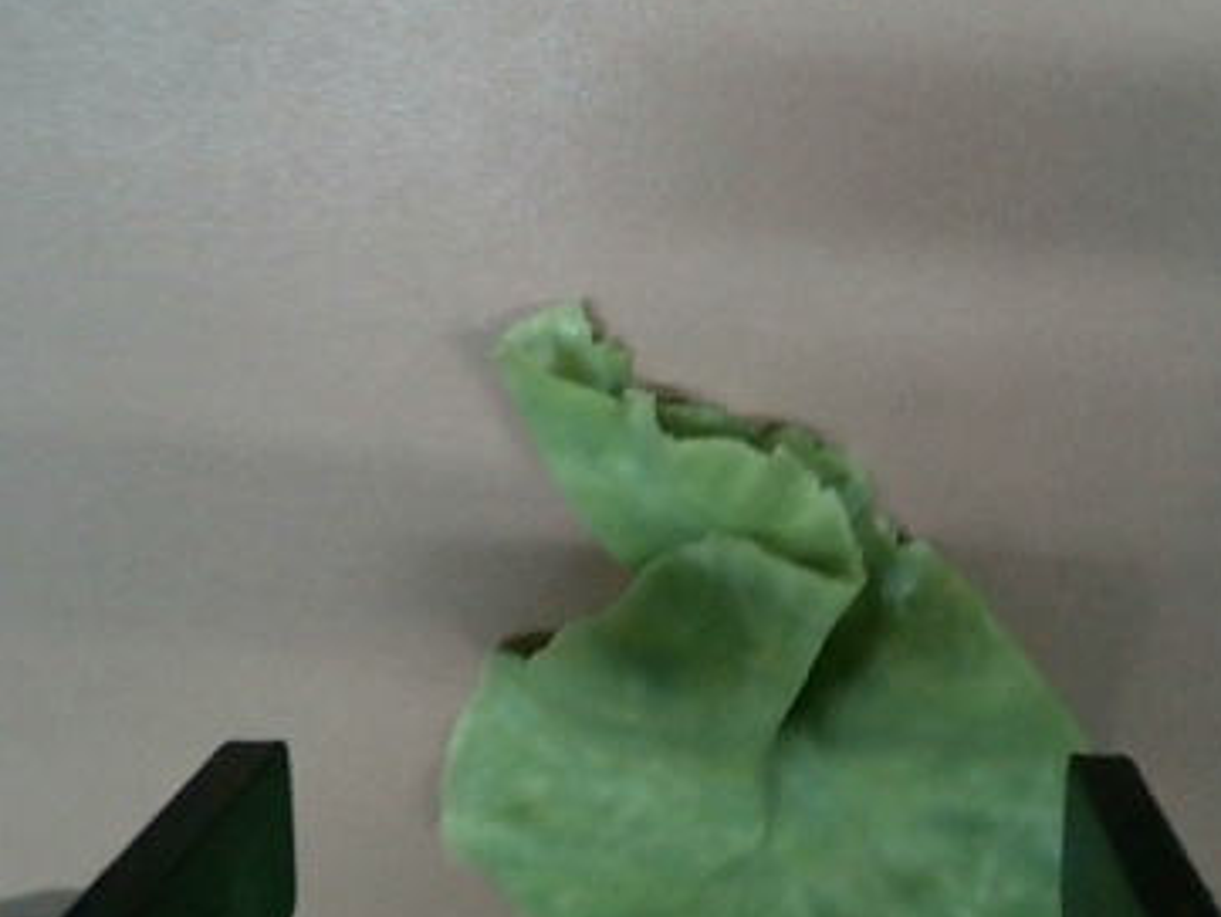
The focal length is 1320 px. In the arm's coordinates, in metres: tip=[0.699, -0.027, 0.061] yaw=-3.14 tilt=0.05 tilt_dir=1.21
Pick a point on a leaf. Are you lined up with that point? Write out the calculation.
Leaf: pixel (749, 766)
Spot straight below the gripper: (707, 664)
Error right in the image ≈ 0.006 m
Error up in the image ≈ -0.021 m
Image right, in the arm's axes = (cos(yaw), sin(yaw)) = (cos(-3.14), sin(-3.14)) = (-1.000, -0.002)
Image up, in the arm's axes = (-sin(yaw), cos(yaw)) = (0.002, -1.000)
Move = error right × image right + error up × image up = 0.006 × (-1.000, -0.002) + (-0.021) × (0.002, -1.000) = (-0.006, 0.021) m
Goal = tip + move = (0.699, -0.027) + (-0.006, 0.021) = (0.693, -0.006) m
Length of the move = √((-0.006)² + 0.021²) = 0.022 m
Lined up (within 0.02 m)? 0.022 ≥ 0.02, so no
